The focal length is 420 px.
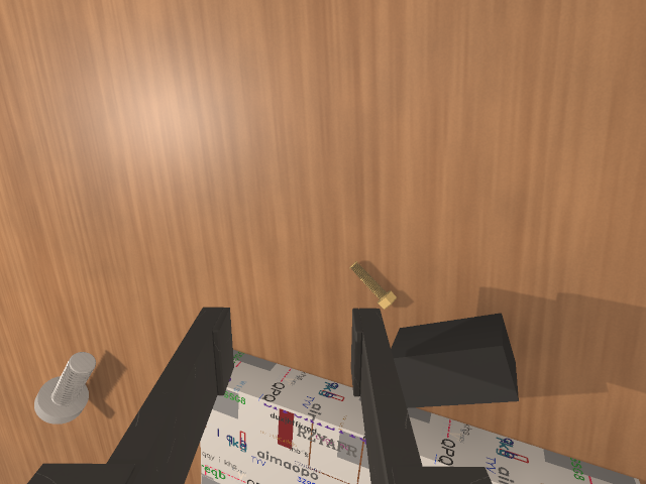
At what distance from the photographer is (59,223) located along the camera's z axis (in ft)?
0.84

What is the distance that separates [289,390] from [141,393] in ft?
0.42

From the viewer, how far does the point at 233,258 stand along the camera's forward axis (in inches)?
8.46

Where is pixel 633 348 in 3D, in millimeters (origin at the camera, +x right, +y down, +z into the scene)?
(118, 40, 158)

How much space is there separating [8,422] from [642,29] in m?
0.48

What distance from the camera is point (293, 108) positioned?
180 mm

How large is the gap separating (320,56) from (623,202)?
12.5cm

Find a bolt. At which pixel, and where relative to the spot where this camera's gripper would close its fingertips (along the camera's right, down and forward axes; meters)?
(373, 286), offset (0.033, -0.012, 0.045)

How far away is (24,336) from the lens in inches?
12.05

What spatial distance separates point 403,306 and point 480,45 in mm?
108

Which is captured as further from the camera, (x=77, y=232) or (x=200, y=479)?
(x=200, y=479)

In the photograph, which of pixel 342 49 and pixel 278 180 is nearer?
pixel 342 49

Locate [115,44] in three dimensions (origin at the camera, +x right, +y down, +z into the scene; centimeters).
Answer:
(-10.1, -9.6, 20.3)

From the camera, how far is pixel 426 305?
0.602 ft

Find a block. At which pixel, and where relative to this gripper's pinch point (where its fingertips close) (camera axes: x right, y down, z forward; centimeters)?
[456,362], offset (6.1, 1.3, 1.8)

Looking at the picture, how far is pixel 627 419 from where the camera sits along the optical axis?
166mm

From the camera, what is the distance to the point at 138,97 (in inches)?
8.17

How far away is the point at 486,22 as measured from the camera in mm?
145

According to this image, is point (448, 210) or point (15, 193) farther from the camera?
point (15, 193)
